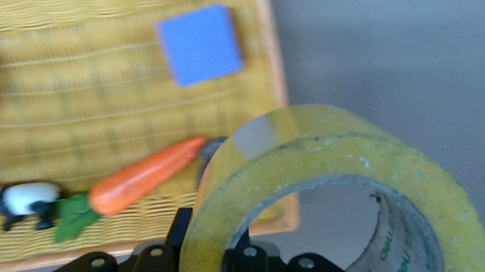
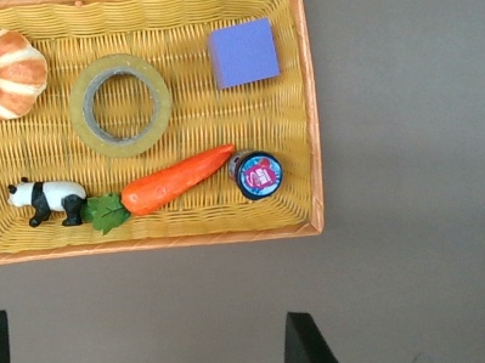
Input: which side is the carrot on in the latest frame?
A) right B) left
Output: B
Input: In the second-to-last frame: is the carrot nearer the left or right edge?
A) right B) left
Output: B
